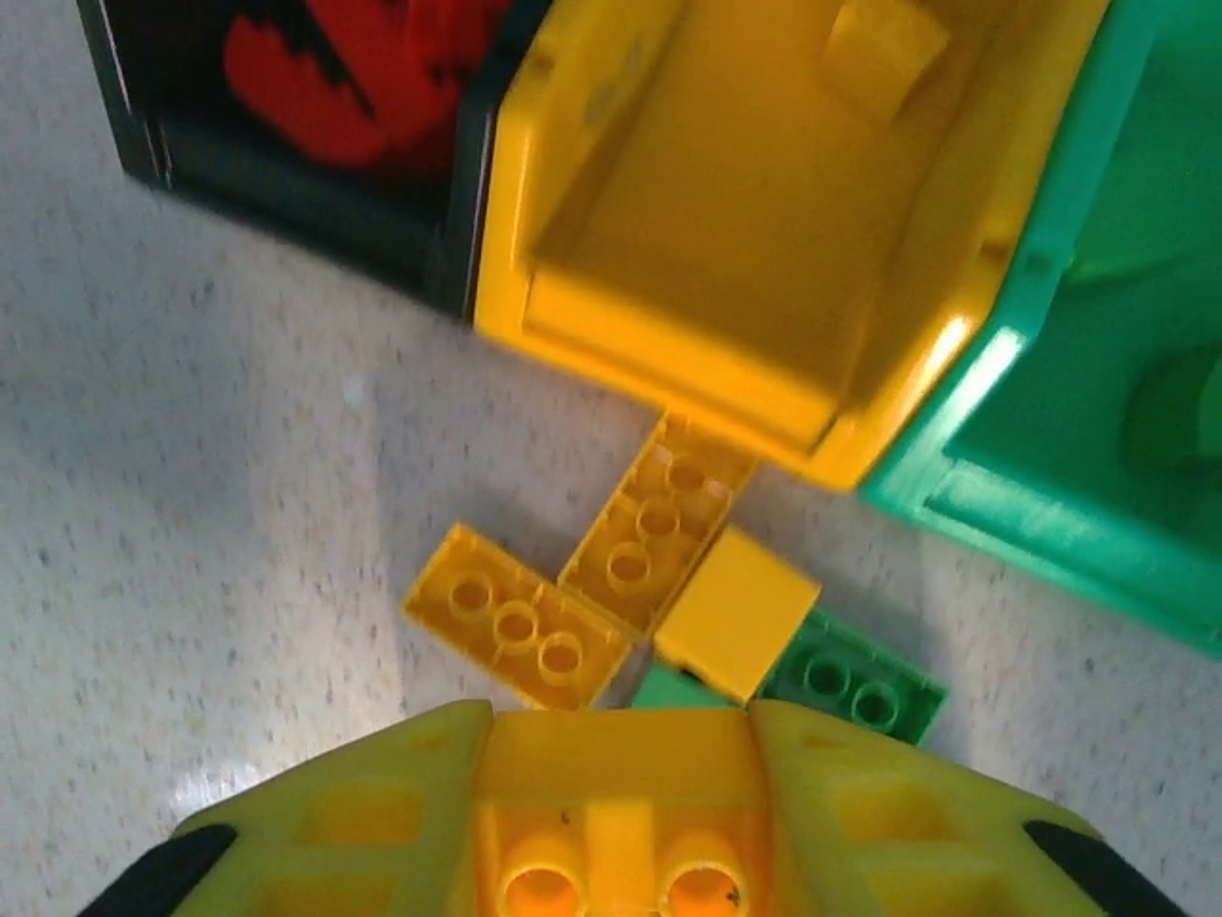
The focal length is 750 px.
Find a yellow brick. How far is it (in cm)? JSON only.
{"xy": [745, 602], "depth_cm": 20.9}
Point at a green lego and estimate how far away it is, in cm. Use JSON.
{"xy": [829, 669], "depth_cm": 21.9}
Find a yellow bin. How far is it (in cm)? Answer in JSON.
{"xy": [757, 201], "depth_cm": 24.9}
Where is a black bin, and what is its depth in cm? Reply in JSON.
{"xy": [188, 142], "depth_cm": 21.7}
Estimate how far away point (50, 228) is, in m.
0.260
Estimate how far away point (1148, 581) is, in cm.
20.1
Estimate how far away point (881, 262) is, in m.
0.246
